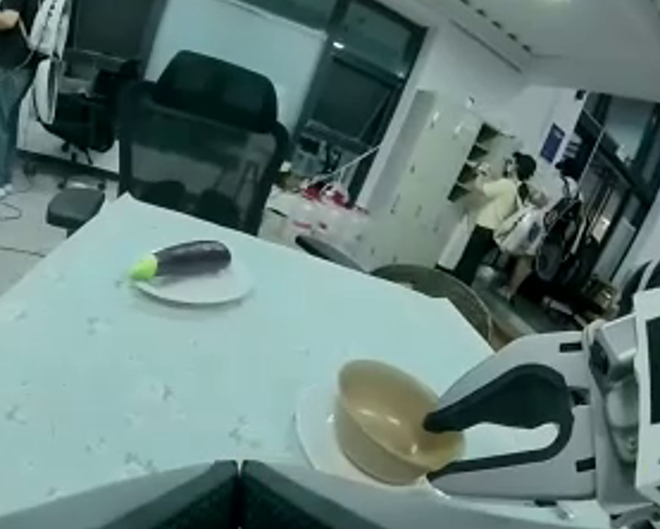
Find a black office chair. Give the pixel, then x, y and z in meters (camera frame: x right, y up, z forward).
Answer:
(201,139), at (-0.345, 0.356, 0.934)

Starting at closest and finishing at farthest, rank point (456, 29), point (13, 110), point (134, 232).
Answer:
1. point (134, 232)
2. point (13, 110)
3. point (456, 29)

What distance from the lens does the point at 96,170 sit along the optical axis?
2785 millimetres

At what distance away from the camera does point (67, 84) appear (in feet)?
8.892

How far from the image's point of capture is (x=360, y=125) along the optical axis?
3.935 m

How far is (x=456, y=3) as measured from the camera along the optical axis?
3297 mm

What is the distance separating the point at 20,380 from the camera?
17.9cm

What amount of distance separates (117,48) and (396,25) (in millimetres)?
2884

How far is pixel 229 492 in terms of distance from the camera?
89 millimetres

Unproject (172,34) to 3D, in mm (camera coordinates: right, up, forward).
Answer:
(-1398, 2269, 2939)

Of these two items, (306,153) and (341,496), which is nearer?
(341,496)

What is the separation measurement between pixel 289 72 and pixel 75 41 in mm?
2168

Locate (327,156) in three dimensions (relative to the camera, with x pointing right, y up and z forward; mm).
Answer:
(-2, 1186, 3934)

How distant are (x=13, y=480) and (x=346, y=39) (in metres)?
4.202

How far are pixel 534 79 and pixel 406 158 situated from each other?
190.7 centimetres

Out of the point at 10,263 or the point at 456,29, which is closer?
the point at 10,263

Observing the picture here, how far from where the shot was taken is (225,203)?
3.361 feet

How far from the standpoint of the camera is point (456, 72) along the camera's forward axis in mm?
3689
